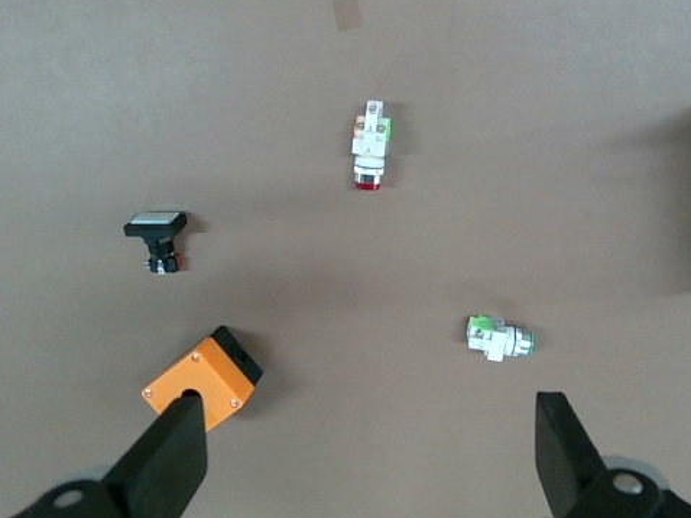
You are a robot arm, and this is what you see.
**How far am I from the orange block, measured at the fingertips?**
426 millimetres.

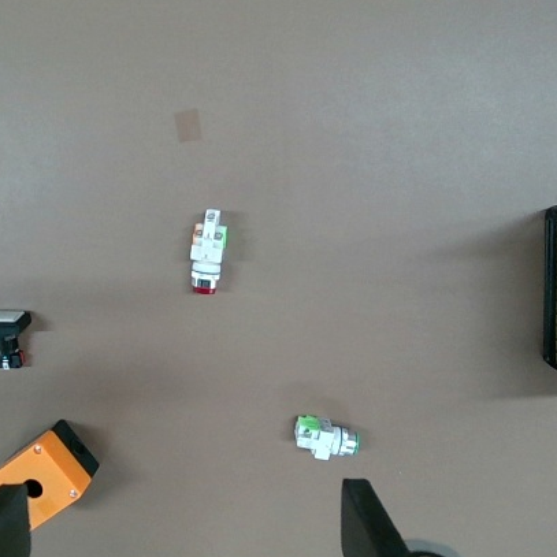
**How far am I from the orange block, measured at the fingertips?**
413 millimetres.

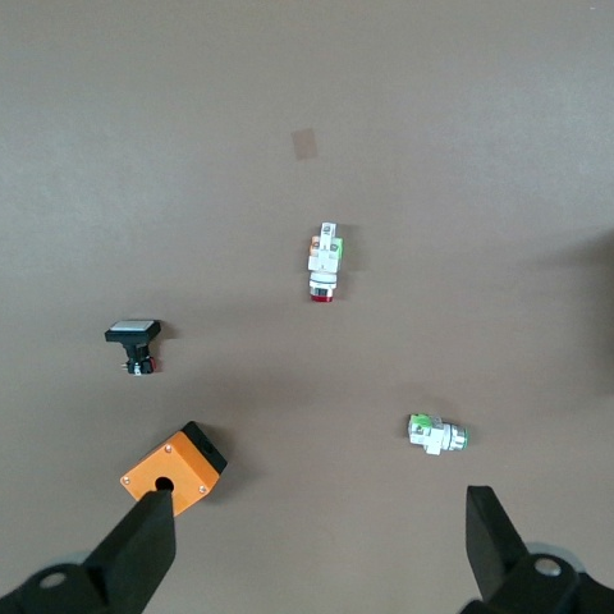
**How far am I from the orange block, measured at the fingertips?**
419 millimetres.

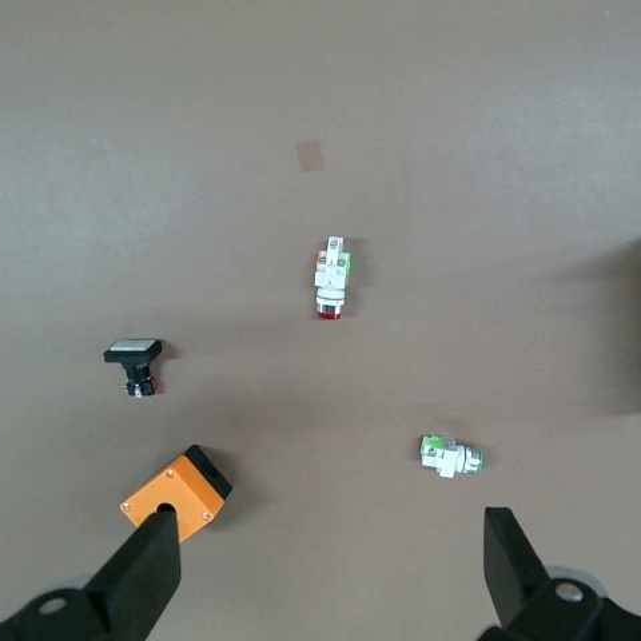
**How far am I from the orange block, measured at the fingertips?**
423 millimetres.

